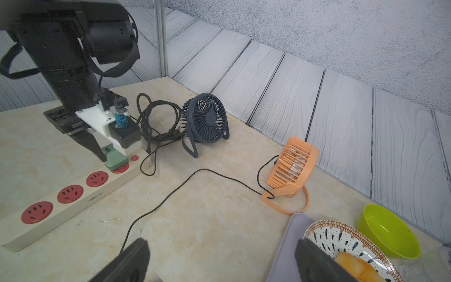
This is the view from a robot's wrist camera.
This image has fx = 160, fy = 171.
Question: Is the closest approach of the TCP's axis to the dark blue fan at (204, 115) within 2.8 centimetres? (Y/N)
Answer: N.

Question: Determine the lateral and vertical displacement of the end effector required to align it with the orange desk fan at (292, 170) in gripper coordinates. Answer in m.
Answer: right by 0.14 and down by 0.09

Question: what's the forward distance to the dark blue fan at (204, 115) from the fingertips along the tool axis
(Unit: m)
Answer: 0.35

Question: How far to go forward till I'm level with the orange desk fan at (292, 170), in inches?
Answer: 8

